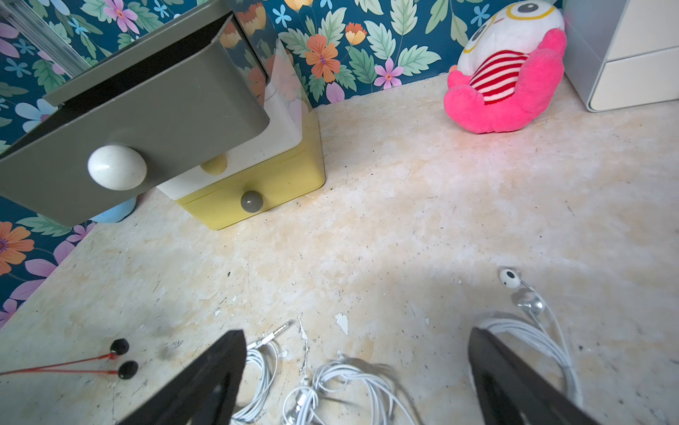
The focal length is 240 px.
[request] Along the viewing direction, how far away is point <259, 408>?
(A) 20.6 cm
(B) 13.9 cm
(C) 9.3 cm
(D) 30.7 cm
[reply] (A)
[request] How far are point <606, 346> and point <581, 356> from each other?
(A) 4.6 cm
(B) 7.7 cm
(C) 1.7 cm
(D) 2.8 cm
[reply] (C)
[request] Please verify whether the lens is less than 60 cm from point <416, 214>.
(A) No
(B) Yes
[reply] (B)
[request] For point <550, 92> and point <237, 26>, whose distance to the camera is larger?
(A) point <550, 92>
(B) point <237, 26>
[reply] (A)
[request] Checking: how far is point <84, 337> from my camera right now?
(A) 8.9 cm
(B) 33.6 cm
(C) 4.6 cm
(D) 17.3 cm
[reply] (B)
[request] How far is point <606, 346> from where the picture was taken?
(A) 28.5 cm
(B) 15.8 cm
(C) 8.8 cm
(D) 4.9 cm
[reply] (B)
[request] I'd like the distance from the camera to point <581, 356>.
(A) 42.2 cm
(B) 68.6 cm
(C) 25.9 cm
(D) 15.9 cm
[reply] (D)
[request] How far off is point <416, 214> from point <550, 92>?
(A) 33.5 cm
(B) 9.4 cm
(C) 5.0 cm
(D) 17.8 cm
[reply] (D)
